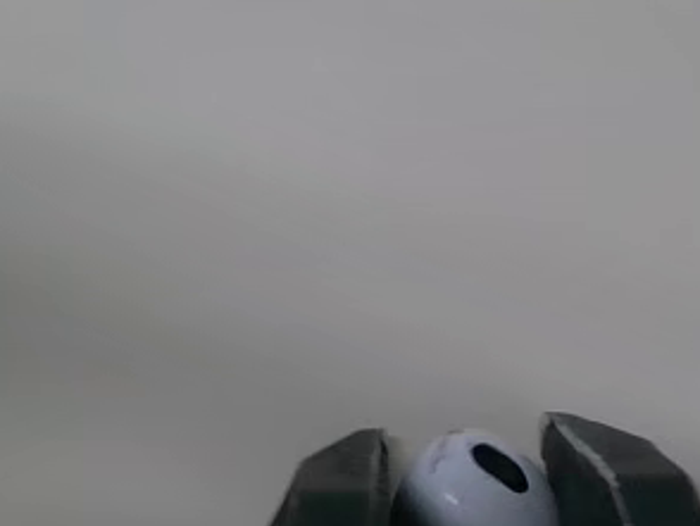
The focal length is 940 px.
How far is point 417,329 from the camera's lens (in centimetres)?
11.8

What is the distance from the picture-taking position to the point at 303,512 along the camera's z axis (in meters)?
0.07

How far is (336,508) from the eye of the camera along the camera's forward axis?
0.07 metres

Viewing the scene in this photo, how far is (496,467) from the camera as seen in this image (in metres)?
0.09

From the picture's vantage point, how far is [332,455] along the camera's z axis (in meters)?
0.09

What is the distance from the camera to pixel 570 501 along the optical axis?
0.08 metres
